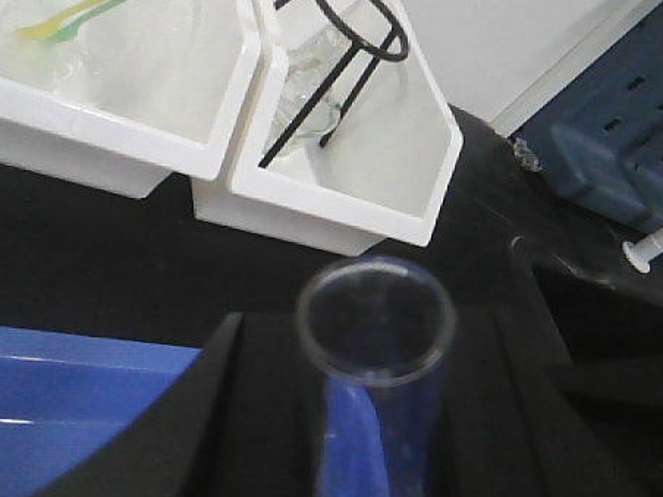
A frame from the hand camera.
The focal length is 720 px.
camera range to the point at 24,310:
33.5 centimetres
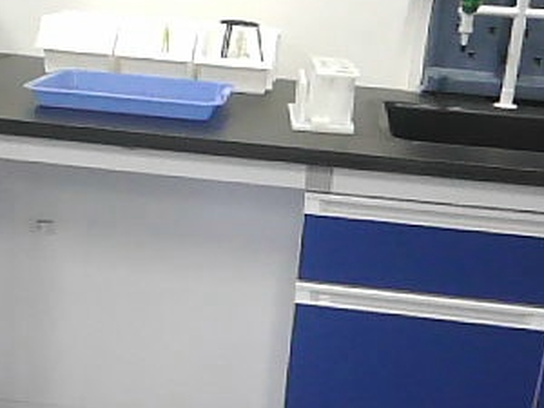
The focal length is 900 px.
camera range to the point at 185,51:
177.9 centimetres
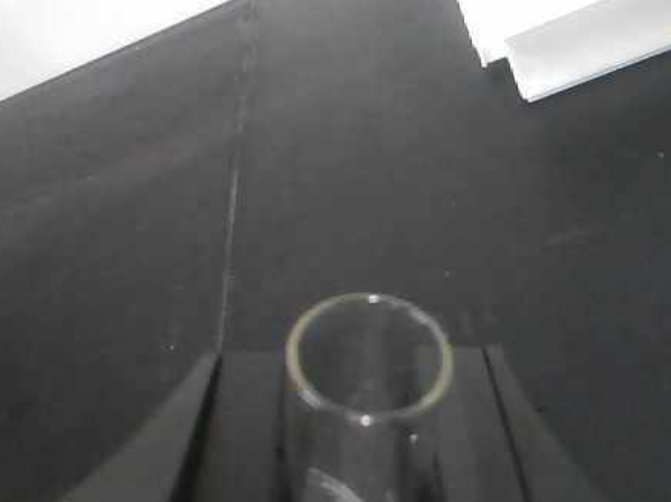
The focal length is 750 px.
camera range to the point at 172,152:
48.4 centimetres
